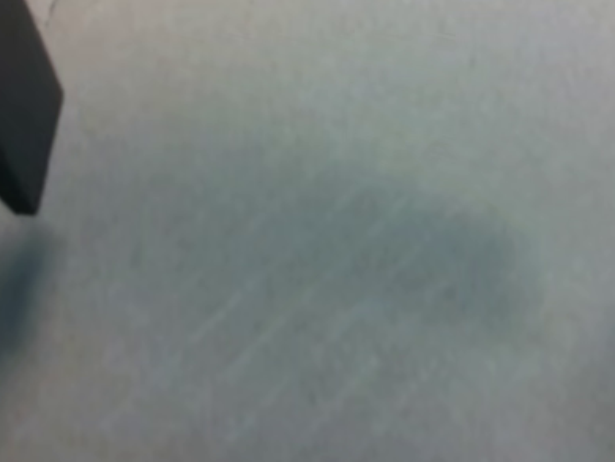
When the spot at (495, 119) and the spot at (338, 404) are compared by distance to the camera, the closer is the spot at (338, 404).
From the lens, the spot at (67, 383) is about 151 mm away.
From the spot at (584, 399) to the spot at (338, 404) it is 40 mm.
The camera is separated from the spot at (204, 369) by 154 mm.
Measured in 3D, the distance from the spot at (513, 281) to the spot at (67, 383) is 74 mm.
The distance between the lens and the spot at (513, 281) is 164 mm.
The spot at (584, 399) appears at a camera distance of 156 mm.
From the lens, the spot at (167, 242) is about 163 mm away.
